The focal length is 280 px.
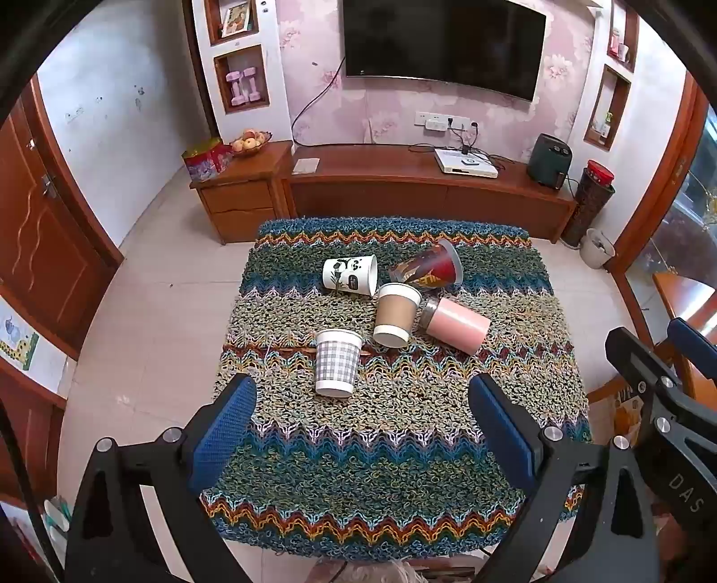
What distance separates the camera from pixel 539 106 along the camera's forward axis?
43.02 inches

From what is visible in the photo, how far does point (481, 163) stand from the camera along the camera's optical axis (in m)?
1.288

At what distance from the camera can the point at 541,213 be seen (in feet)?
4.420

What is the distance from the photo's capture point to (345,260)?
46.7 centimetres

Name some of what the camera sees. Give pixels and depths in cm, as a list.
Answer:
- dark red cup [426, 268]: 44.6 cm
- brown paper cup [395, 314]: 40.2 cm
- pink cup [456, 324]: 39.5 cm
- grey-and-white checked paper cup [336, 362]: 36.4 cm
- knitted zigzag cloth [385, 470]: 32.9 cm

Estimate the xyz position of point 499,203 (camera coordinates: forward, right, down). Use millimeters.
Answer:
(1329, 783, -536)

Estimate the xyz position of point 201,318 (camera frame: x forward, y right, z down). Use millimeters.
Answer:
(1225, -795, 95)

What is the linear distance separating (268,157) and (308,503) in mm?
1420

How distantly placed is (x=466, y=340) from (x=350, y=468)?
0.828 ft

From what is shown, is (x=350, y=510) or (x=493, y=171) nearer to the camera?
(x=350, y=510)

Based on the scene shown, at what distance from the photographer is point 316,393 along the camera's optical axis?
1.295ft

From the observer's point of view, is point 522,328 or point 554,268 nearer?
point 522,328

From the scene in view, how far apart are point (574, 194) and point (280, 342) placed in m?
1.912

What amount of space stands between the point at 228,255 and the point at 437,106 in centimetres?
148.5

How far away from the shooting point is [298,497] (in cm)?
30.7

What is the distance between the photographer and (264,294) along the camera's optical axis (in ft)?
1.646

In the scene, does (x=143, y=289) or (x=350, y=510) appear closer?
(x=350, y=510)

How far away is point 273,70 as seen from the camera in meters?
1.004
